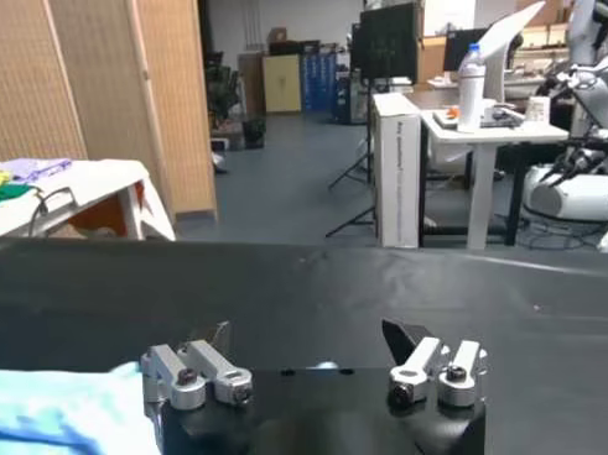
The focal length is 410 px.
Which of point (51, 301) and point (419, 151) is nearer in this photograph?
point (51, 301)

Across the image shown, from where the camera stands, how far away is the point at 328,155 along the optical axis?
4522 millimetres

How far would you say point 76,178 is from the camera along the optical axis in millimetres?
1100

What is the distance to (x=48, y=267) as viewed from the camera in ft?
1.994

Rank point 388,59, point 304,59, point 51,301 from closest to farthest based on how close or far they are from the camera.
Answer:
point 51,301 < point 388,59 < point 304,59

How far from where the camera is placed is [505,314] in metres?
0.441

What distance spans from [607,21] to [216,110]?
4.748 meters

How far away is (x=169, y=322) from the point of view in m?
0.463

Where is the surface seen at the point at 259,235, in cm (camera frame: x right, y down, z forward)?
(-29.5, 5.3, 267.0)

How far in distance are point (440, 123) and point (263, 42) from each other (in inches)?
247.78

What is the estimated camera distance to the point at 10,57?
6.771 ft

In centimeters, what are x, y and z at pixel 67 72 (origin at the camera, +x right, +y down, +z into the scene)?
(-130.5, -85.6, 219.4)

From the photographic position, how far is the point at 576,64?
2.283 m

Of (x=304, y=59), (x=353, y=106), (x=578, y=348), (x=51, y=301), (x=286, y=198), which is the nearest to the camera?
(x=578, y=348)

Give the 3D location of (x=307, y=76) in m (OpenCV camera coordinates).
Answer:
(0.058, -2.648, 7.164)

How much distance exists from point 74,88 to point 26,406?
2344 millimetres

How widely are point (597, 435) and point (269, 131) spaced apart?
608.2 centimetres

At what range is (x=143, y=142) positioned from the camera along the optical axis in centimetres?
224.0

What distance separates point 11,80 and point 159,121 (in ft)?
2.522

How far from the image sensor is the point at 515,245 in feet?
7.566

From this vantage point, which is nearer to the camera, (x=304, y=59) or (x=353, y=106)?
(x=353, y=106)

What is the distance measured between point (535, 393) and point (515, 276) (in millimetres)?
196

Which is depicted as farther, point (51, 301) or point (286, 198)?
point (286, 198)
